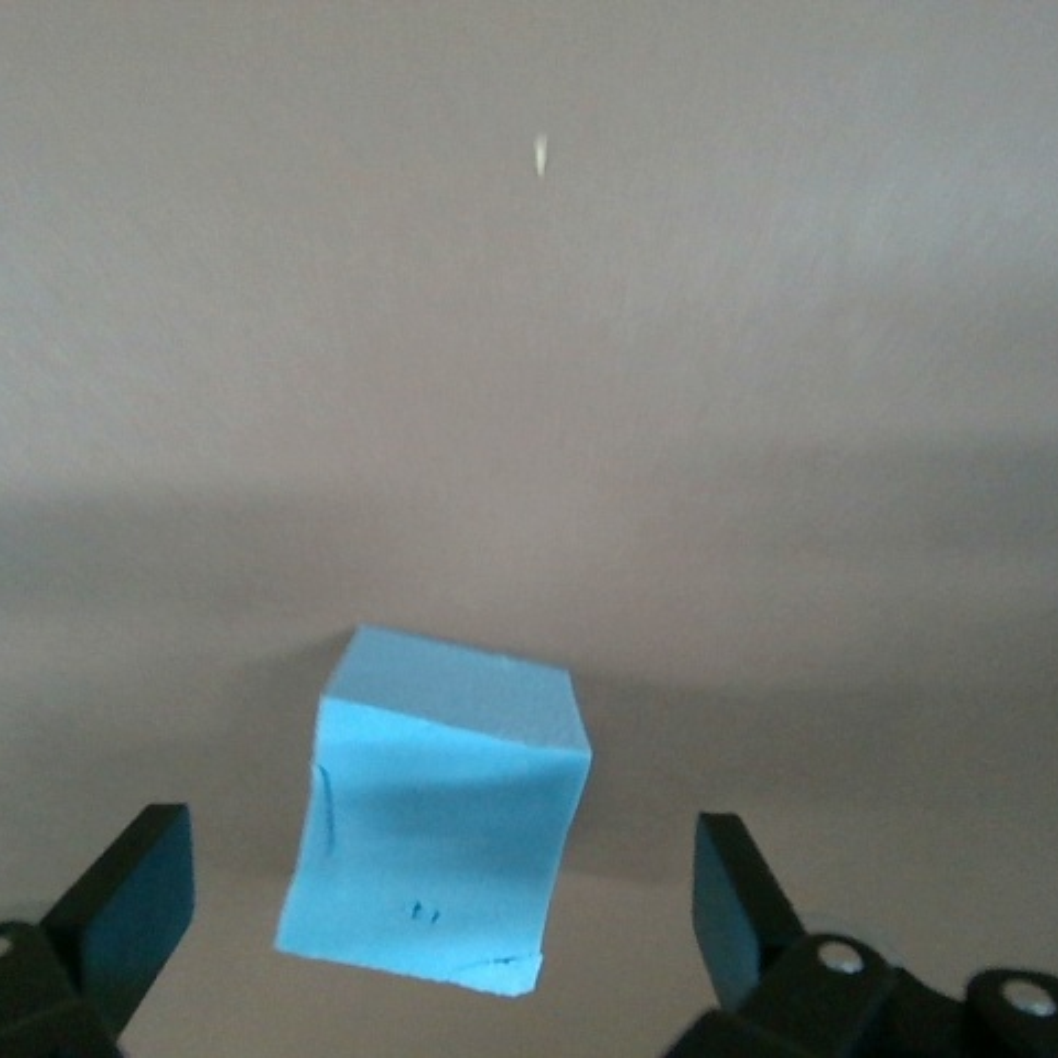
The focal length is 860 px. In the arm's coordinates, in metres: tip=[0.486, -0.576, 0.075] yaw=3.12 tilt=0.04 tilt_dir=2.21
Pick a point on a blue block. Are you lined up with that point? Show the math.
Blue block: at (441, 818)
Going straight down, the gripper lands at: (447, 832)
Offset right in the picture: about -0.001 m
Offset up in the picture: about 0.003 m
Picture right, in the arm's axes = (cos(yaw), sin(yaw)) = (cos(3.12), sin(3.12)) = (-1.000, 0.022)
Picture up, in the arm's axes = (-sin(yaw), cos(yaw)) = (-0.022, -1.000)
Move = offset right * picture right + offset up * picture up = -0.001 * (-1.000, 0.022) + 0.003 * (-0.022, -1.000) = (0.001, -0.003) m
Goal = tip + move = (0.486, -0.576) + (0.001, -0.003) = (0.487, -0.579) m
Length of the move = sqrt(0.001^2 + (-0.003)^2) = 0.003 m
Lined up (within 0.02 m)? 0.003 < 0.02, so yes
